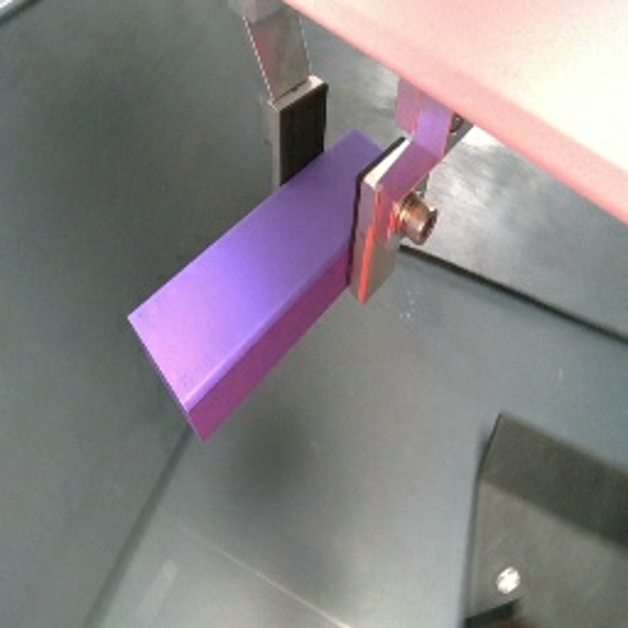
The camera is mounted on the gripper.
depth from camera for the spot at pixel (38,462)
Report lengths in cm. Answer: approx. 21.3 cm
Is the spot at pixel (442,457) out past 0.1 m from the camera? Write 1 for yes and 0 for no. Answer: 1
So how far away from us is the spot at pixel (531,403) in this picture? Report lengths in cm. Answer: approx. 31.2 cm
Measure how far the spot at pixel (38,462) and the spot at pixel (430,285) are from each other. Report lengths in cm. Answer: approx. 31.8 cm
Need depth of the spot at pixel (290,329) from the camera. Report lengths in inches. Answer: approx. 5.6 in
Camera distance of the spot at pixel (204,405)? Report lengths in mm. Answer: approx. 123 mm
